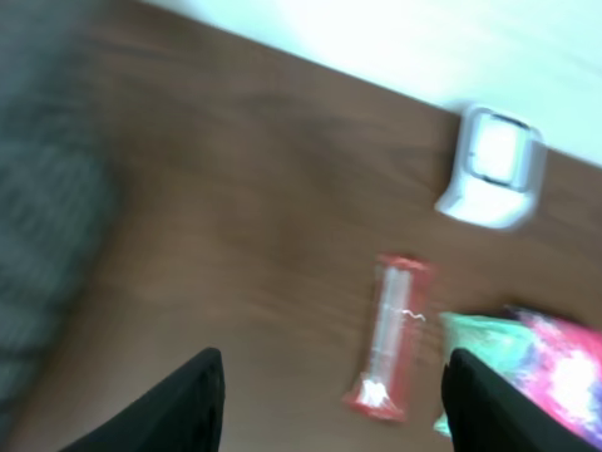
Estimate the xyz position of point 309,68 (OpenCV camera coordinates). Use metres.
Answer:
(0.012, -0.211, 0.547)

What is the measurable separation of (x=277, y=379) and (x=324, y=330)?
0.222 ft

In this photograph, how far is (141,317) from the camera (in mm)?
400

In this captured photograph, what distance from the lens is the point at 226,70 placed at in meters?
0.519

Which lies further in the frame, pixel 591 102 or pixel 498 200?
pixel 591 102

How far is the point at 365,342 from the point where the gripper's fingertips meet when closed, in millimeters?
355

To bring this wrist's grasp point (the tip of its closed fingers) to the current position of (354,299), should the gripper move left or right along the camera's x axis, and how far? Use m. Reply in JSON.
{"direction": "right", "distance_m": 0.053}

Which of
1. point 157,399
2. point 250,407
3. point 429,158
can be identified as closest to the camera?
point 157,399

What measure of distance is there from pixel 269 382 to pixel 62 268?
215 mm

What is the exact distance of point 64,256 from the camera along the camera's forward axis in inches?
14.83

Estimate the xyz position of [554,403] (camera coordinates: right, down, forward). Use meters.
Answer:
(0.256, 0.179, 0.387)

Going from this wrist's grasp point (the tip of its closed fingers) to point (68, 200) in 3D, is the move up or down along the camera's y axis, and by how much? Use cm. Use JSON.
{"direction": "up", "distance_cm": 5.5}

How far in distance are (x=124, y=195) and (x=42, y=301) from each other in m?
0.132

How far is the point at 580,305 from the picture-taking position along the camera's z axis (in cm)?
50.2

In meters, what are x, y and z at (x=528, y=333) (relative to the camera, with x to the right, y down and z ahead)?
(0.241, 0.114, 0.411)

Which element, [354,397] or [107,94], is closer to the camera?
[354,397]

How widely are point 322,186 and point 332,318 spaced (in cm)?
15.5

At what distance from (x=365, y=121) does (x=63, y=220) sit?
1.189 ft

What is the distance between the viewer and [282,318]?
16.75 inches

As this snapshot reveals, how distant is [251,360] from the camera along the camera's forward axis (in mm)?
405

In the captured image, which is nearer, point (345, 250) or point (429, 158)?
point (345, 250)

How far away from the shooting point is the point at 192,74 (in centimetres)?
50.8

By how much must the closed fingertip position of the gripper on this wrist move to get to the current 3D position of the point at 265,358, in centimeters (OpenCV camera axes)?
(-4.1, 9.7, 31.3)

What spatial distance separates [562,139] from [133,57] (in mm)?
593

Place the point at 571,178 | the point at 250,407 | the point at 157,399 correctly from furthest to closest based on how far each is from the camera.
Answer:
the point at 571,178, the point at 250,407, the point at 157,399

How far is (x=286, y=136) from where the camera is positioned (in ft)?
1.650

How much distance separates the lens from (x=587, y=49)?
43.5 cm
